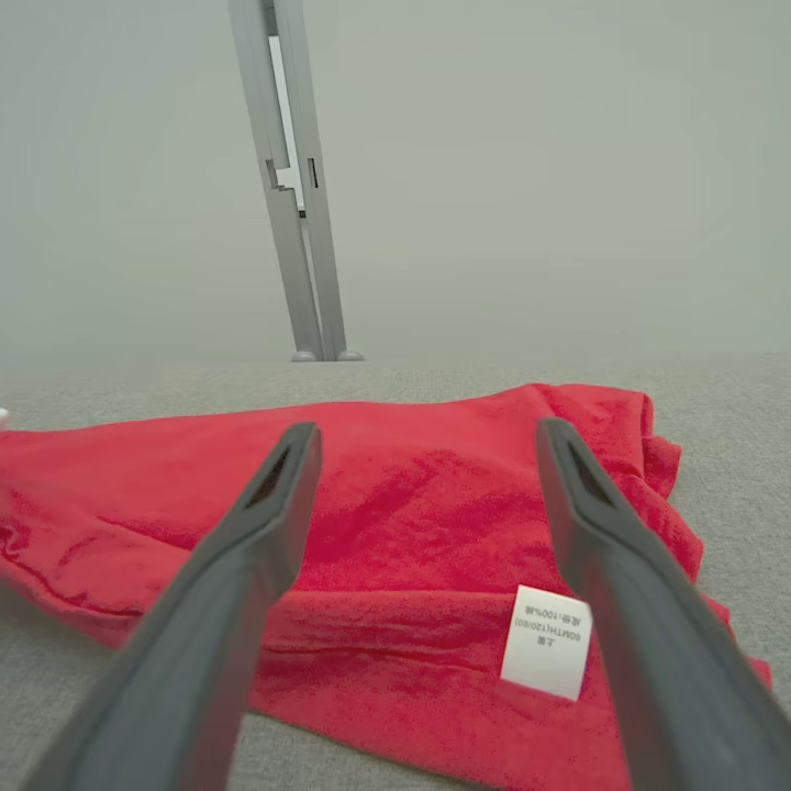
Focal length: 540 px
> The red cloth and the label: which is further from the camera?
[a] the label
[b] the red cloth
[b] the red cloth
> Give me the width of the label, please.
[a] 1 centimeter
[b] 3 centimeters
[b] 3 centimeters
